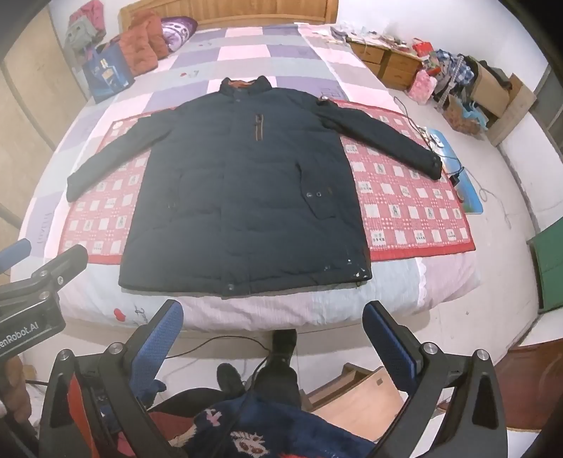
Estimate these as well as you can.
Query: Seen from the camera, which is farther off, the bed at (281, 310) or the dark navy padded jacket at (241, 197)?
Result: The dark navy padded jacket.
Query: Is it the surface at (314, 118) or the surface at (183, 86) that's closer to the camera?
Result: The surface at (314, 118).
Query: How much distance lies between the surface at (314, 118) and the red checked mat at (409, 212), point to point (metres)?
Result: 0.449 m.
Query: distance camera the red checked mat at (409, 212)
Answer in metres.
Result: 0.591 m.
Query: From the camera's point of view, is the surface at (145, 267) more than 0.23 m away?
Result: Yes.
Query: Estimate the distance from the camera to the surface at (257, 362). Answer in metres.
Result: 0.824 m.
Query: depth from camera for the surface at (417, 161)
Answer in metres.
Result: 0.663 m.
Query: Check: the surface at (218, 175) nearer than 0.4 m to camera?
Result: No.
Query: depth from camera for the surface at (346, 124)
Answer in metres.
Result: 0.679 m.
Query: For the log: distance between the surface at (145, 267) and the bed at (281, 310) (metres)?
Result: 0.343 m.
